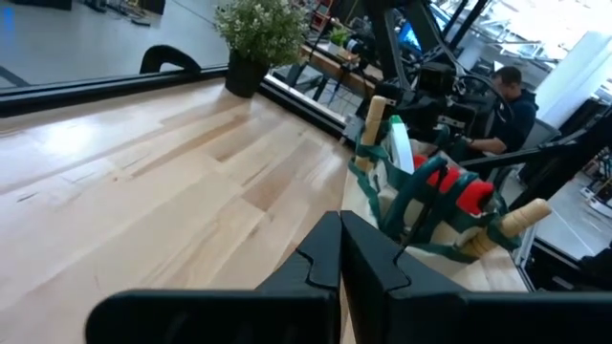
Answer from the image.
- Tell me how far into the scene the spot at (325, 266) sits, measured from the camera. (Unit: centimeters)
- ~6.6 cm.
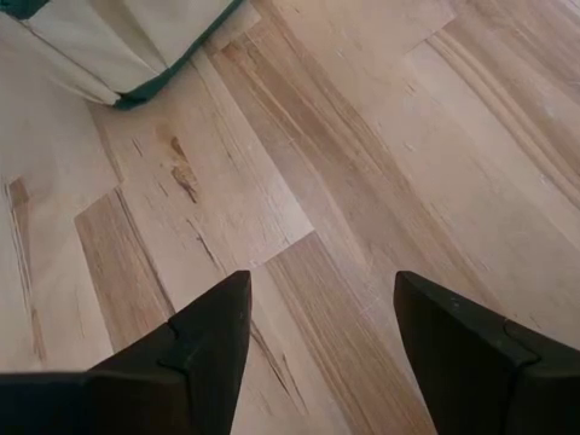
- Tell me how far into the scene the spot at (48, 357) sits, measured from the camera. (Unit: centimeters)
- ~23.4 cm.
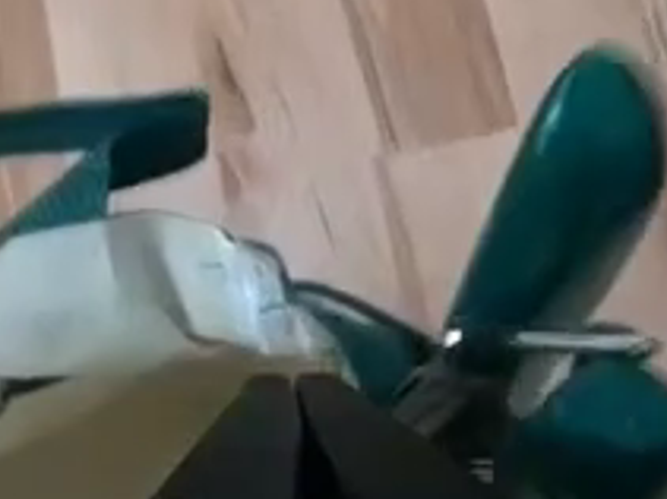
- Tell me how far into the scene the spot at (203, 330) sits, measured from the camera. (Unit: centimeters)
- ~16.9 cm.
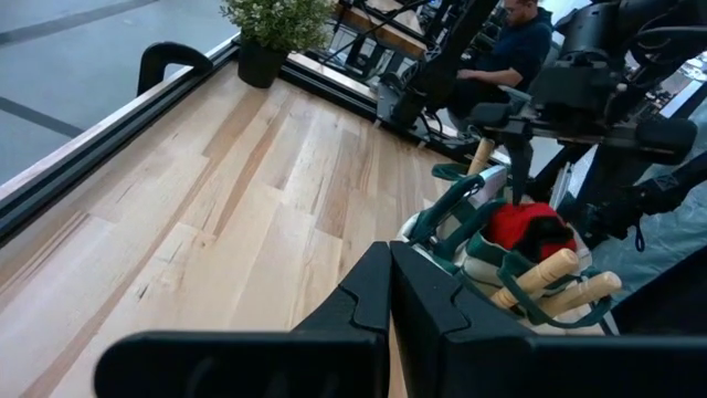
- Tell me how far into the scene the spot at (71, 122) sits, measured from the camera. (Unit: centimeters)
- ~158.2 cm.
